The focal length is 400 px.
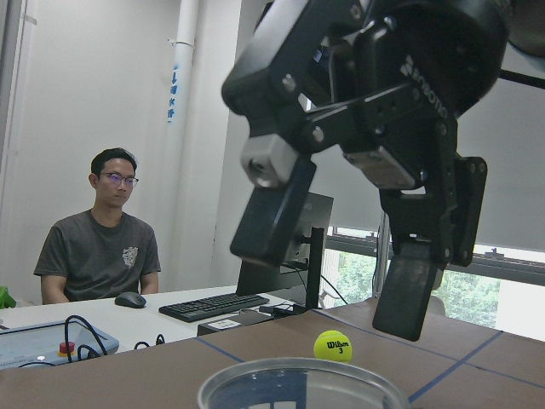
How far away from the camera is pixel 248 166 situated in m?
0.138

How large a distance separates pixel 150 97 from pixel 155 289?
143.6 centimetres

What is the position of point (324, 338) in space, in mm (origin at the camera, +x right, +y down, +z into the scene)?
(94, 238, 711)

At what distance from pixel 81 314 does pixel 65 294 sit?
0.472 metres

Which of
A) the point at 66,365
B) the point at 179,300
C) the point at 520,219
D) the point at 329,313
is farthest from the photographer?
the point at 520,219

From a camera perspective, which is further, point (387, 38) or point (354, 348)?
point (354, 348)

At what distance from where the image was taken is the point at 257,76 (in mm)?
129

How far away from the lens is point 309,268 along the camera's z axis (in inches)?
48.37

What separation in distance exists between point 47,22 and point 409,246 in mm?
2581

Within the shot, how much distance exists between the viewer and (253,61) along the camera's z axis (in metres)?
0.136

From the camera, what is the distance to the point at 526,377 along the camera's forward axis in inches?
30.39

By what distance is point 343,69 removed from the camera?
0.158m

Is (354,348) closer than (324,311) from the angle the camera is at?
Yes

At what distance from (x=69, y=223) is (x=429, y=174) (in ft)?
5.516

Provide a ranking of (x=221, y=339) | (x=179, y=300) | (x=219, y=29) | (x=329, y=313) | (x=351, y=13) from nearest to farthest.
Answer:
1. (x=351, y=13)
2. (x=221, y=339)
3. (x=329, y=313)
4. (x=179, y=300)
5. (x=219, y=29)

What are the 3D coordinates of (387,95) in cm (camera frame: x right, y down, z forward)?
(4.4, -4.3, 15.3)

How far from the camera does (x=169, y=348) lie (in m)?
0.726

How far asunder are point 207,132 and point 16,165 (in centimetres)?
105.9

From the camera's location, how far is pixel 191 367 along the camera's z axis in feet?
2.147

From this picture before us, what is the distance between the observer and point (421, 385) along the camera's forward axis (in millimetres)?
682

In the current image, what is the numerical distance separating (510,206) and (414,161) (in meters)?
2.353

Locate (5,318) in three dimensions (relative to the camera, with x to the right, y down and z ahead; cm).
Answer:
(-71.7, 30.1, 105.6)

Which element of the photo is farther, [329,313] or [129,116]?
[129,116]
